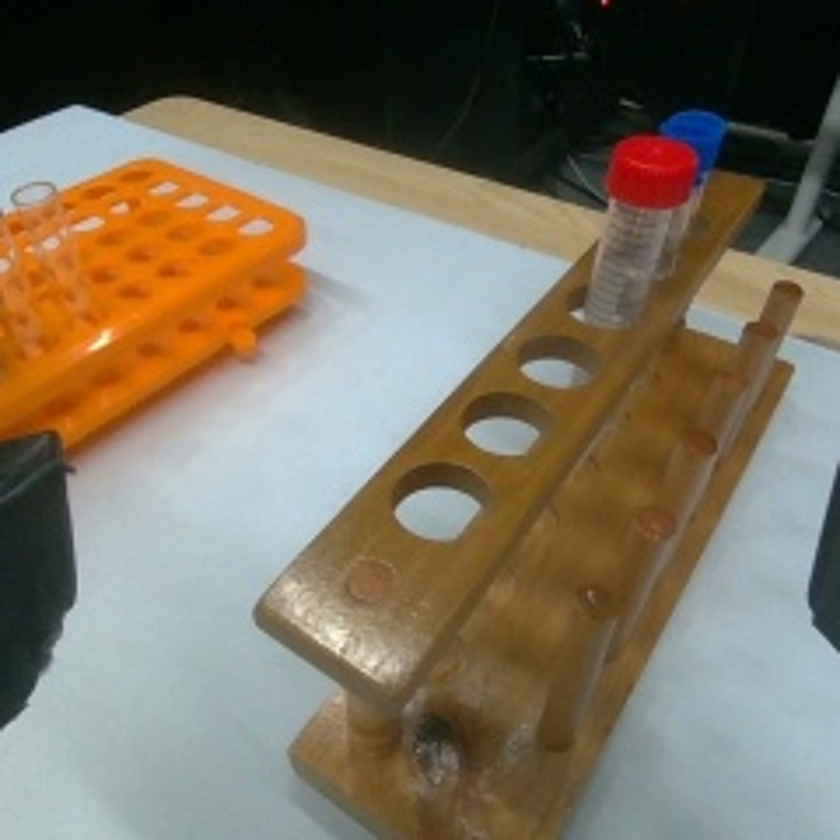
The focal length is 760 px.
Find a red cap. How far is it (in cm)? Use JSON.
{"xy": [656, 162], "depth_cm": 18.5}
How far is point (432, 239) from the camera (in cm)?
42.2
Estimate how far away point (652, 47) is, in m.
1.78
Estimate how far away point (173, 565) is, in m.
0.27
